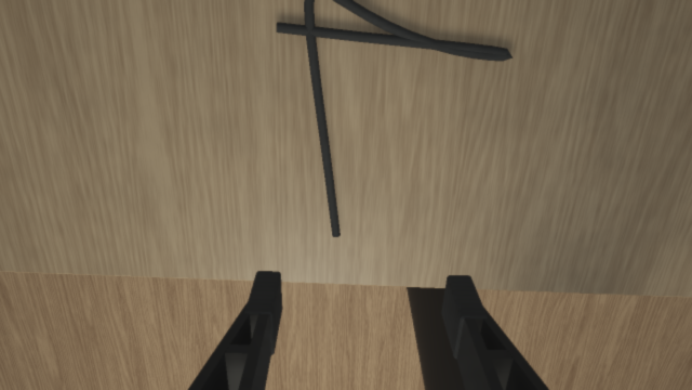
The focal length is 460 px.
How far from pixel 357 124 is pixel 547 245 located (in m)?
0.191

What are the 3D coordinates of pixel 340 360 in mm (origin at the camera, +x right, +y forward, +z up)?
(-19, 1482, -533)

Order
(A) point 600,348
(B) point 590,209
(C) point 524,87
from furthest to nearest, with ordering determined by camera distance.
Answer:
(A) point 600,348
(B) point 590,209
(C) point 524,87

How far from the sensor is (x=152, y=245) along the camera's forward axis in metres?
0.390

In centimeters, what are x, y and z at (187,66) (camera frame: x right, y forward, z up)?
(-11.4, 33.0, 9.2)

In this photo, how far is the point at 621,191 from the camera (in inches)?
14.31

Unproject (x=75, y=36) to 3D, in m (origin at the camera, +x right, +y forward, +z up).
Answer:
(-0.191, 0.323, 0.112)

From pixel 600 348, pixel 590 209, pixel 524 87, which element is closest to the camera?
pixel 524 87

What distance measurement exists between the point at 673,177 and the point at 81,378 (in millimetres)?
1751

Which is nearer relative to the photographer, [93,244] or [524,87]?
[524,87]

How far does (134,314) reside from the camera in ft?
4.666

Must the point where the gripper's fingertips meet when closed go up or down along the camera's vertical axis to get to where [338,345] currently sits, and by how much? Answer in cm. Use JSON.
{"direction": "down", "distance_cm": 43.8}

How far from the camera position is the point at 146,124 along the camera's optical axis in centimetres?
34.8

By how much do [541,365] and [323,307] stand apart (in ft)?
2.397

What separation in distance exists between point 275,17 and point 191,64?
0.228ft

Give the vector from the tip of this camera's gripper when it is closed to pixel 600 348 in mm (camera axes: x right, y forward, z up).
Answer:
(796, 1268, -444)

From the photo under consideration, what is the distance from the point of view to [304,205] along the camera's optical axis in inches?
14.69

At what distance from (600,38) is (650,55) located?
0.128 feet

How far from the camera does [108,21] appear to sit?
319mm

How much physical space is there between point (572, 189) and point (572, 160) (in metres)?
0.024

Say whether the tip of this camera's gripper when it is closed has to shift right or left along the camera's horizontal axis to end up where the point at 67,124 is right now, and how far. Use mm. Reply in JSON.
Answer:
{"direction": "left", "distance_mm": 219}

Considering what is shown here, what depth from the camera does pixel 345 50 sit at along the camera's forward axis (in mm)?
324

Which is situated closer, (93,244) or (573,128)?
(573,128)

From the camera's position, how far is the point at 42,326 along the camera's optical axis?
4.746 ft

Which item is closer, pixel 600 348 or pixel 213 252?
pixel 213 252

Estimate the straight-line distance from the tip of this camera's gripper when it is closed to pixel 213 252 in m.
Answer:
0.247

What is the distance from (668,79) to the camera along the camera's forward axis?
0.329m
